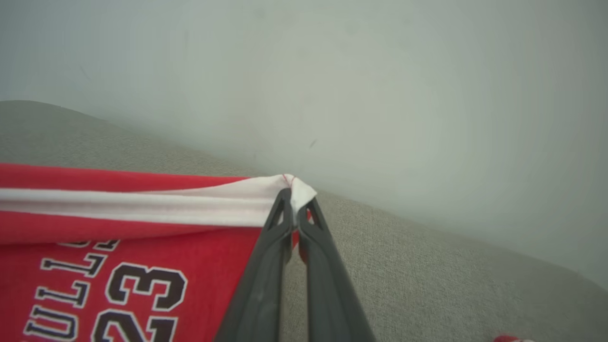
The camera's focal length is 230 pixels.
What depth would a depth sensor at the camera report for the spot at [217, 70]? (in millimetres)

399 mm

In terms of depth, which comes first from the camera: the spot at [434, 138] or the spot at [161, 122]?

the spot at [434, 138]

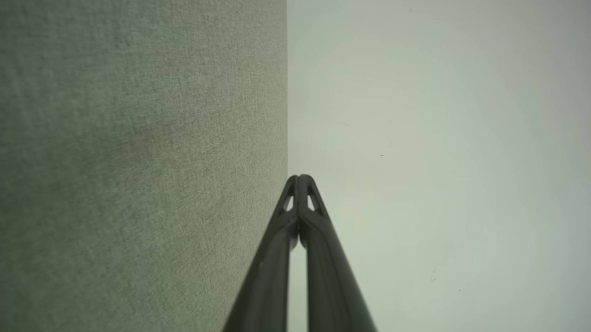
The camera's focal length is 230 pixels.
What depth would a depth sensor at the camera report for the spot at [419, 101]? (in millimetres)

376 mm

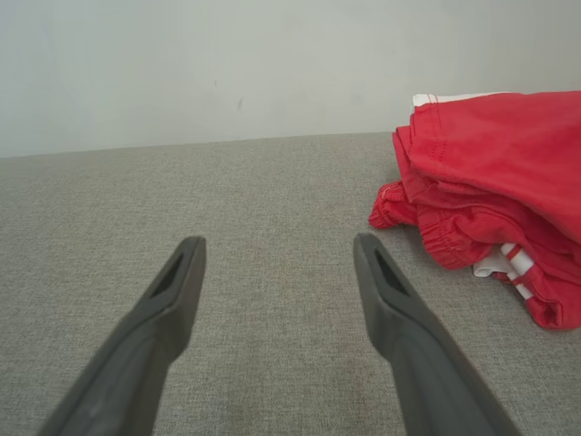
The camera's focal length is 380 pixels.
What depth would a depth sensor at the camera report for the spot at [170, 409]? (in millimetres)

172 mm

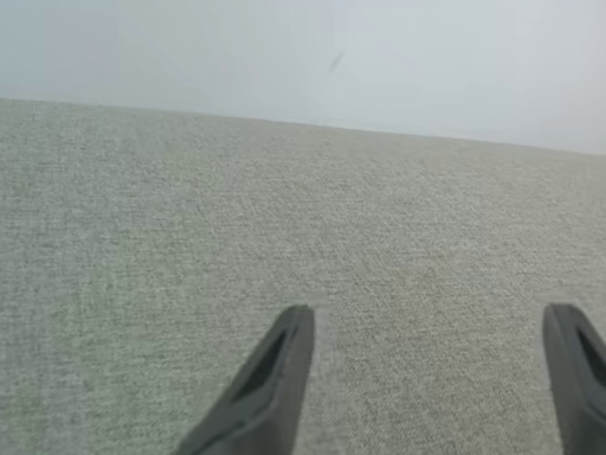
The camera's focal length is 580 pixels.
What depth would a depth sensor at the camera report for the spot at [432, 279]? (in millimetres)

215 mm

